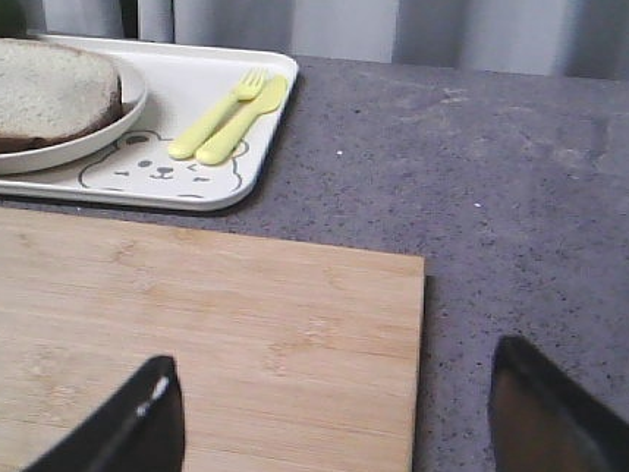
If you want to line up with the cutting board @ x=159, y=321, is it a left or a right move?
left
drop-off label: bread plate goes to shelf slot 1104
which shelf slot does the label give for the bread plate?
slot 1104
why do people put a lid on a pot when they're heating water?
a lid keeps the heat in so the water boils faster.
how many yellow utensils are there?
there are two yellow utensils.
Going 15 inches along the direction the fingers point: short of the cutting board @ x=159, y=321 still?
no
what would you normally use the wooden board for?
chopping and slicing food
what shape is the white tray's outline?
it's a rectangle with rounded corners.
